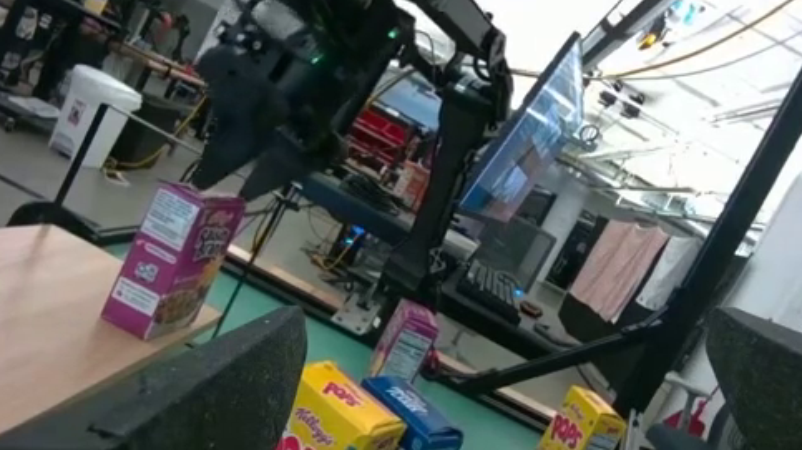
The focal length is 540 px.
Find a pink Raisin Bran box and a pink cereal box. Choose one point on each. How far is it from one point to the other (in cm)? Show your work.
Pink Raisin Bran box: pixel (188, 228), depth ≈ 41.1 cm
Pink cereal box: pixel (410, 332), depth ≈ 56.7 cm
Gap in the image plane ≈ 19.0 cm
Depth gap = 56.7 − 41.1 = 15.6 cm
Distance = √(gap in the image plane² + depth gap²) = √(19.0² + 15.6²) = 24.6 cm
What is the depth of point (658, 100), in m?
4.451
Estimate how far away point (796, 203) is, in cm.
326.5
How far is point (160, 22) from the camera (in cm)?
399.3
